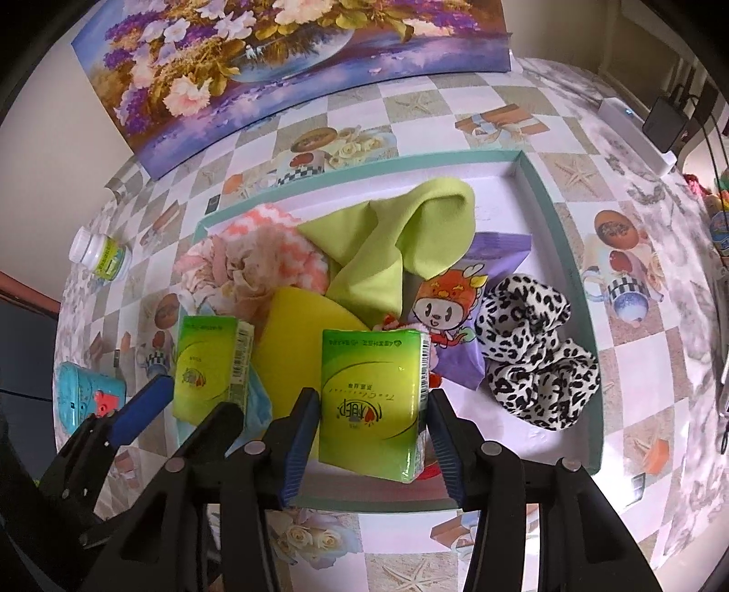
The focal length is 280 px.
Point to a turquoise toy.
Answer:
(89,396)

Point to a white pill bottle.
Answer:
(103, 253)

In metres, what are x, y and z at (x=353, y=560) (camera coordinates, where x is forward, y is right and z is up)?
(0.149, -0.012, -0.175)

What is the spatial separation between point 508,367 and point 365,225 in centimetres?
12.1

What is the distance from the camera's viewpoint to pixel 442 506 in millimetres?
126

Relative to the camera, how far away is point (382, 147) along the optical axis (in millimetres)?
226

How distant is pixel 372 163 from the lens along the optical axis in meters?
0.19

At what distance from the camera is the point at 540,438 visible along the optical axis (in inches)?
5.61

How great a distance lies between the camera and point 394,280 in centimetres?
15.7

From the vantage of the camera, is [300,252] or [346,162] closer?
[300,252]

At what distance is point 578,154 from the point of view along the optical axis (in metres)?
0.18

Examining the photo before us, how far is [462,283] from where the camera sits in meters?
0.14

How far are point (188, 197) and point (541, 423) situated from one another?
43.4 cm

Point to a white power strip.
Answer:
(638, 128)

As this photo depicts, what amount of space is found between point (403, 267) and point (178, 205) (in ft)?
1.09

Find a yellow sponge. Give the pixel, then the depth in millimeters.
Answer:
(292, 333), 147 millimeters

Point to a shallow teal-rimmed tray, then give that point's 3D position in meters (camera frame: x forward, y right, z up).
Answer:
[588, 319], at (0.129, 0.130, 0.001)

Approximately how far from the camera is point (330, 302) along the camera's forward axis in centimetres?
15.4

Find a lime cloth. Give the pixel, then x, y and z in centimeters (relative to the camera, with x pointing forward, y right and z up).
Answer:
(392, 246), at (12.9, 1.1, 3.5)

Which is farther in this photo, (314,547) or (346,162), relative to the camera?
(346,162)

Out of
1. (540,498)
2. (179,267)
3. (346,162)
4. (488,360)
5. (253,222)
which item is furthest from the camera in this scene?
(346,162)

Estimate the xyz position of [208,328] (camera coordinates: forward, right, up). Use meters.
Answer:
(0.135, -0.088, -0.004)

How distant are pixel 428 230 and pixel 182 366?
0.15 metres
